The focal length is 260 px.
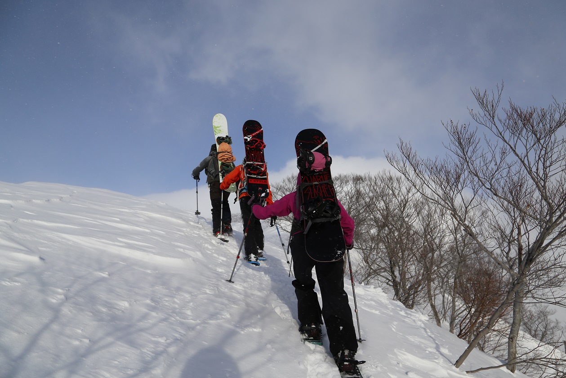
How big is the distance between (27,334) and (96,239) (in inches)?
93.2

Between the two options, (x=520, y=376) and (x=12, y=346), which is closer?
(x=12, y=346)

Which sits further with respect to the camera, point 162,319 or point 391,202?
point 391,202

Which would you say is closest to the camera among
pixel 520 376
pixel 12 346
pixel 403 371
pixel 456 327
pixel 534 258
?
pixel 12 346

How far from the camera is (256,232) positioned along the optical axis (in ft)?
18.7

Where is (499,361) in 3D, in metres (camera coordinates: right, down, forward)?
(4.79, 3.82, 5.85)

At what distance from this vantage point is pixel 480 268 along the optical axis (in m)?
15.3

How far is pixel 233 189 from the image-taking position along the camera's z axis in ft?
21.2

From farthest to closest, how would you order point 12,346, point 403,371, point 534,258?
point 534,258 > point 403,371 > point 12,346

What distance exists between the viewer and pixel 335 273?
2.76 meters

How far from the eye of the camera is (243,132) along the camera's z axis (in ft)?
18.3

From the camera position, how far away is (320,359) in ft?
8.52

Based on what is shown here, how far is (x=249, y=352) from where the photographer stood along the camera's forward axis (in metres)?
2.34

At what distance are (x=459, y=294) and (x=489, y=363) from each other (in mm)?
12742

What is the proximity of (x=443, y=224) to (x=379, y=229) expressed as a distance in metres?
4.23

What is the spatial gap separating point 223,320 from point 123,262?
158 cm

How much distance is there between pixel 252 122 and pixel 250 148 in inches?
25.5

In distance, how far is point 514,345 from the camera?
9.53 meters

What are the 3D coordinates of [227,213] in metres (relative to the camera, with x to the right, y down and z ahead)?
(-1.44, 0.65, 6.88)

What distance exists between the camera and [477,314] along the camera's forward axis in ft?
29.9

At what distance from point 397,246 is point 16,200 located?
1873 centimetres

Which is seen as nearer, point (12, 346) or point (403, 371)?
point (12, 346)

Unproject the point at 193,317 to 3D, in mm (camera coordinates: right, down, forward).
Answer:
(-878, 1253, 2580)
